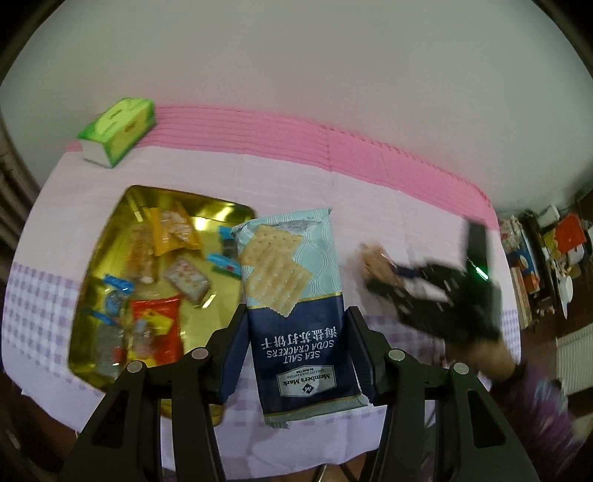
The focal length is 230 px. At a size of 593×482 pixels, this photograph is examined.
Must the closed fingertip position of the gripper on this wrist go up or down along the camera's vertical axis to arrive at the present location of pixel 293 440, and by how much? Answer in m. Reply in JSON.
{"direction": "down", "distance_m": 0.177}

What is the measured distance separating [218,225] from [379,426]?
338 mm

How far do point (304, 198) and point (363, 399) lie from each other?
11.46 inches

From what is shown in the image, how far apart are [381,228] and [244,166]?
24.3 centimetres

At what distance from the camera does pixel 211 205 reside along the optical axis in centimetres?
24.8

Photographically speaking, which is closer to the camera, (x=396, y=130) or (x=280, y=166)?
(x=280, y=166)

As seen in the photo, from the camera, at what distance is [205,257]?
257 mm

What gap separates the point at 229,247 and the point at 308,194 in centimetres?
15.5

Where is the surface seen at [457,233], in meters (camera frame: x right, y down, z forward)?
(0.379, -0.042, 0.440)

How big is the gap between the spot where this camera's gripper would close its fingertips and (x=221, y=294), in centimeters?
14.5

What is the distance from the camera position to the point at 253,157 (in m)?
0.35

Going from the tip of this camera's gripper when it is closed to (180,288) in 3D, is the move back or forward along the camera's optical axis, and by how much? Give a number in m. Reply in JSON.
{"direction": "forward", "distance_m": 0.084}

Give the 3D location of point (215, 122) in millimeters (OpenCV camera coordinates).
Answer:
(-157, -247, 367)

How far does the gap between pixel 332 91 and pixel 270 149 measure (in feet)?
0.60

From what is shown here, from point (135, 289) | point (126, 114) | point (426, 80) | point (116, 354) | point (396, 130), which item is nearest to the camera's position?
point (116, 354)

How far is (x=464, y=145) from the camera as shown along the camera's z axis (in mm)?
448

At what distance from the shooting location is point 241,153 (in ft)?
1.14

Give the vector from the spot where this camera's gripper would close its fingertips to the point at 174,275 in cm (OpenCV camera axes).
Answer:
(-13.1, -0.8, 8.6)

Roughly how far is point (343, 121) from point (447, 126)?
0.880 ft

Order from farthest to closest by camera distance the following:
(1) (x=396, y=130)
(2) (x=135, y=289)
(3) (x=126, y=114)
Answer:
(1) (x=396, y=130) → (3) (x=126, y=114) → (2) (x=135, y=289)

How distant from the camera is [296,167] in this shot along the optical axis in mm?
364

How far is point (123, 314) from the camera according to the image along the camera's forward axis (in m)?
0.20

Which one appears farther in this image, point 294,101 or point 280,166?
point 294,101

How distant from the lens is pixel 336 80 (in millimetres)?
345

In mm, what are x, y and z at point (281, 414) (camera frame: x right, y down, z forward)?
(-8, 80, 91)

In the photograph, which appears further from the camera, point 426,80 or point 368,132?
point 368,132

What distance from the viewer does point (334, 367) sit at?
0.10 m
